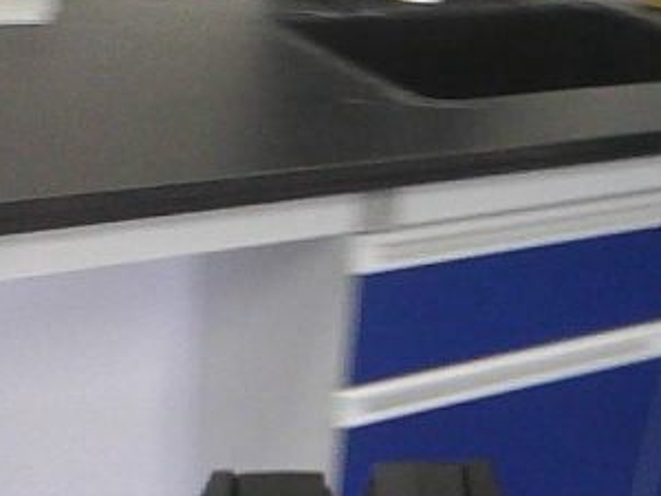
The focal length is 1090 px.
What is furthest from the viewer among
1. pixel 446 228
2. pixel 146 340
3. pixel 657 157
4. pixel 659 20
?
pixel 659 20

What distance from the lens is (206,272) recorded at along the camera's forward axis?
1.159 meters

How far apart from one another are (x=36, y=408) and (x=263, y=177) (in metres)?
0.492

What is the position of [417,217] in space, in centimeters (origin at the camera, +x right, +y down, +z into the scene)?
(7.1, -2.5, 88.4)

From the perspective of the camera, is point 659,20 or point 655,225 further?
point 659,20

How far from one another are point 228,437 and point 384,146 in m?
0.436

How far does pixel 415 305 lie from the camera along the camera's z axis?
3.038ft

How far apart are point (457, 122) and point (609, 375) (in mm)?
318

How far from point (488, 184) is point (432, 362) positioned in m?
0.171

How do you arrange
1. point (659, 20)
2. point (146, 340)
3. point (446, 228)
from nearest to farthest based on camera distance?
point (446, 228), point (146, 340), point (659, 20)

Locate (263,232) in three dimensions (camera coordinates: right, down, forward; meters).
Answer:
(-0.051, -0.012, 0.817)

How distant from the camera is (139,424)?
1.209 metres

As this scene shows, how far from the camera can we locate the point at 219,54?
112.9 cm

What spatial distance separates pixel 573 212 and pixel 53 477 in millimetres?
630

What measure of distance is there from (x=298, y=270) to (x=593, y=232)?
273 millimetres

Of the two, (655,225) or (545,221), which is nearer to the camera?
(545,221)

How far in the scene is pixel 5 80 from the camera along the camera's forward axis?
38.53 inches

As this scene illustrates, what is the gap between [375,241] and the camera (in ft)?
2.895

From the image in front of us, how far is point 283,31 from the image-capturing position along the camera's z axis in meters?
1.242

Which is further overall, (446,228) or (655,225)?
(655,225)

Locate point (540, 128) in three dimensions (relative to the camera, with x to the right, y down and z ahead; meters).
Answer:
(0.182, -0.103, 0.938)

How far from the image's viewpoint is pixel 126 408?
1.194 metres

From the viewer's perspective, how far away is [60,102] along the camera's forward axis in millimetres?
928
